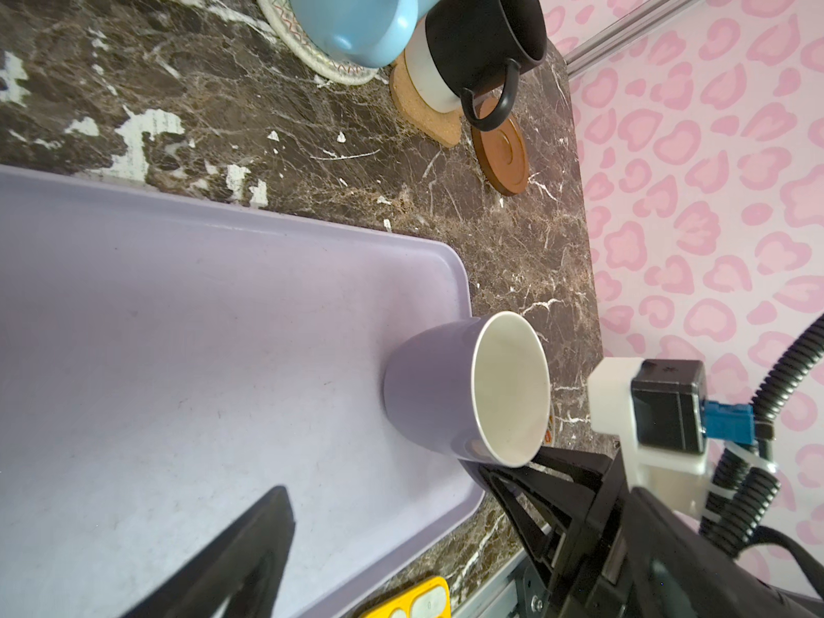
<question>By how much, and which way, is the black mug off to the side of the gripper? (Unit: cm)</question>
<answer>right by 2.4 centimeters</answer>
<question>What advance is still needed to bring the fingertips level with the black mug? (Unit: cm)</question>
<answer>26.5 centimeters</answer>
